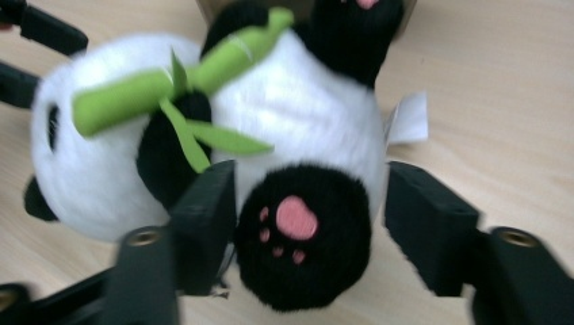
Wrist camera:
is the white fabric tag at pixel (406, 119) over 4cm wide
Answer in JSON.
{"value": false}
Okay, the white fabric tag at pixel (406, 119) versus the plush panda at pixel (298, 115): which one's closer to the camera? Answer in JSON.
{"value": "plush panda"}
